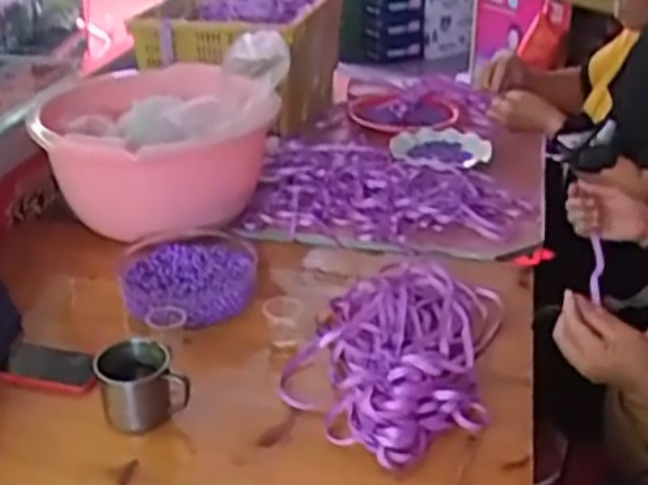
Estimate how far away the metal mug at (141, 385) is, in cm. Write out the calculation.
Edges: (98, 381), (190, 381)
True size ≈ 10.8 cm
Apparent size = 190 − 98 = 92 px
Focal length ≈ 870 px
Depth = focal length × true size / apparent size = 870 × 10.8 / 92 = 102.1 cm
